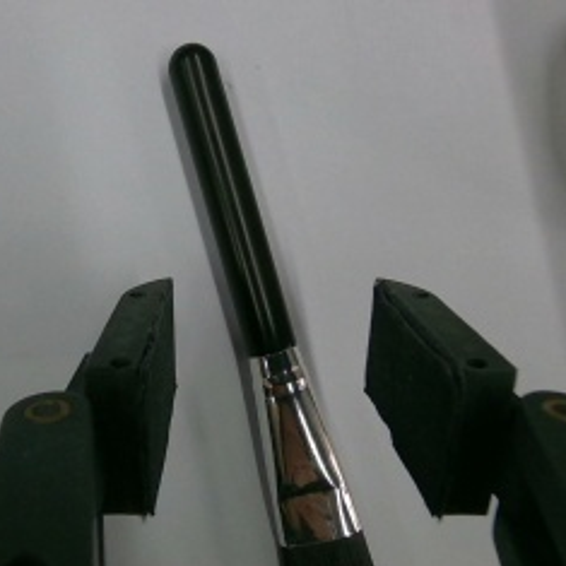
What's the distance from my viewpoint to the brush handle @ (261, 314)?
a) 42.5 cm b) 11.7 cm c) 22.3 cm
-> b
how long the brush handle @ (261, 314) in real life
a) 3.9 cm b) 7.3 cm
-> b
